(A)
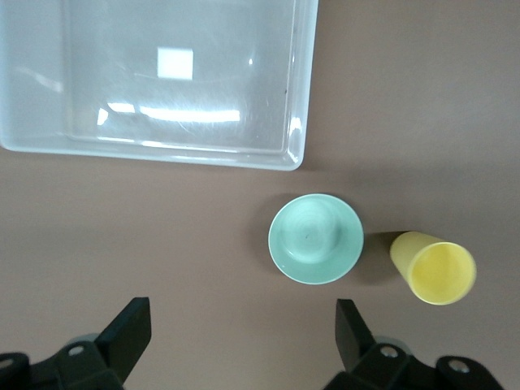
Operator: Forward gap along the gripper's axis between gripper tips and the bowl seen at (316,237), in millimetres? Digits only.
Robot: 276
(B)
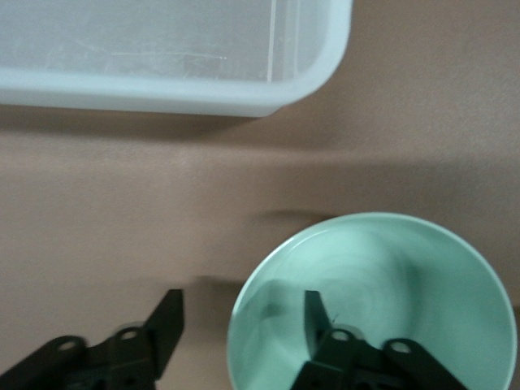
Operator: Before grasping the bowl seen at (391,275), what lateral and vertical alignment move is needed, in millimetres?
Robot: right: 80; up: 19
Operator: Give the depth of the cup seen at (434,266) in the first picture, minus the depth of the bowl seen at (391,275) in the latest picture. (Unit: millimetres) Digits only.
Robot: 241
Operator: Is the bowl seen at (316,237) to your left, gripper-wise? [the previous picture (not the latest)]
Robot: no
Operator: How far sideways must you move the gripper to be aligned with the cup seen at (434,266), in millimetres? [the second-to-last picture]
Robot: right: 236
